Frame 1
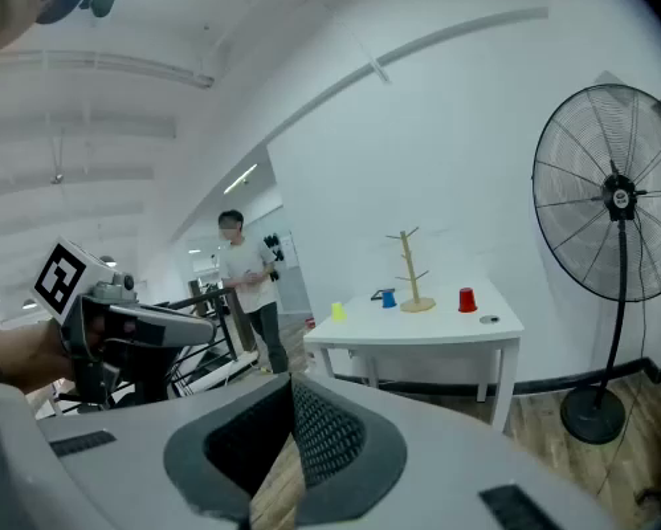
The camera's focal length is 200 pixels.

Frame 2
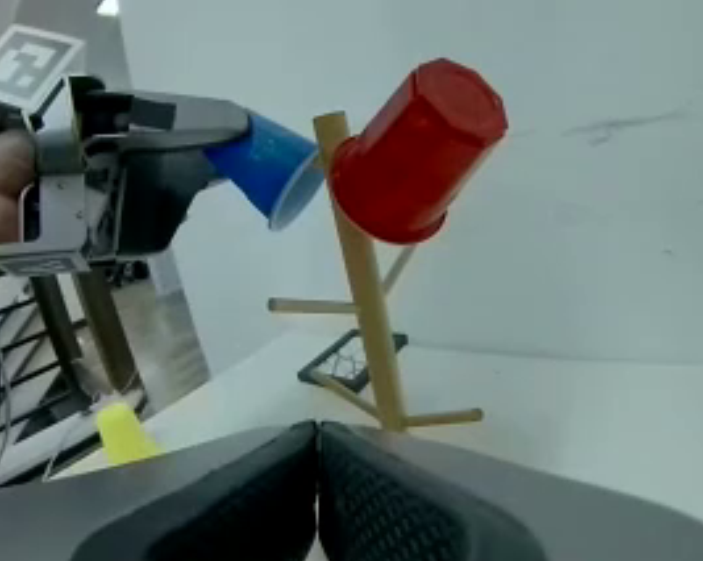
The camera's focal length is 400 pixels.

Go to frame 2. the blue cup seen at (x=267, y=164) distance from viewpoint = 0.243 m
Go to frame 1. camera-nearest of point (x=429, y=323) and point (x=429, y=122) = Point (x=429, y=323)
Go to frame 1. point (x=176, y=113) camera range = 2.066 m
